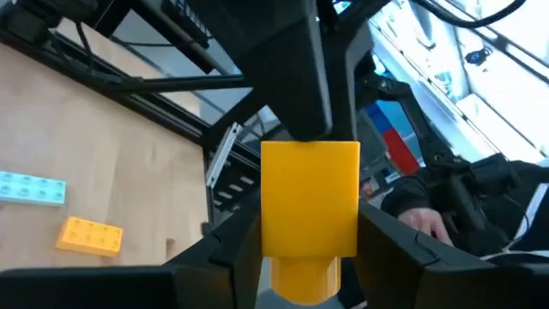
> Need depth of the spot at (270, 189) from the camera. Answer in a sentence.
The spot at (270, 189) appears at a camera distance of 90 millimetres.
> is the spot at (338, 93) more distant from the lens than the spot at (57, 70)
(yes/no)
no
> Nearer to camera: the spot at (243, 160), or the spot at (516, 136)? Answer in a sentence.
Of the spot at (243, 160) and the spot at (516, 136), nearest the camera position is the spot at (243, 160).
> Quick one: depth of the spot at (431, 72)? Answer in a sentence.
Seen from the camera, the spot at (431, 72) lies at a depth of 4715 millimetres.
